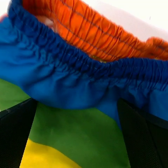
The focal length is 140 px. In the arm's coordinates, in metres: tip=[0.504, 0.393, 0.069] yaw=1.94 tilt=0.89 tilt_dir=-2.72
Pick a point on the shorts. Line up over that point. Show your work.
Shorts: at (71, 70)
Where the gripper would land: (75, 101)
Gap right in the picture ≈ -0.002 m
Gap up in the picture ≈ 0.031 m
Picture right, in the arm's axes = (cos(yaw), sin(yaw)) = (cos(1.94), sin(1.94)) = (-0.361, 0.933)
Picture up, in the arm's axes = (-sin(yaw), cos(yaw)) = (-0.933, -0.361)
Move = gap right × picture right + gap up × picture up = -0.002 × (-0.361, 0.933) + 0.031 × (-0.933, -0.361) = (-0.028, -0.013) m
Goal = tip + move = (0.504, 0.393) + (-0.028, -0.013) = (0.476, 0.380) m
Distance to move = √((-0.028)² + (-0.013)²) = 0.031 m
Lined up before the move (within 0.02 m)? 0.031 ≥ 0.02, so no
